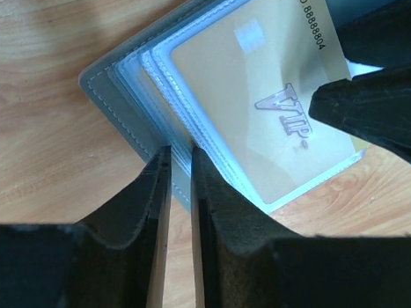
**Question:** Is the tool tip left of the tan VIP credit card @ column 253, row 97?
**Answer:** Yes

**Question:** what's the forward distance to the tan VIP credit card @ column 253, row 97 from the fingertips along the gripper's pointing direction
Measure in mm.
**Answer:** 11 millimeters

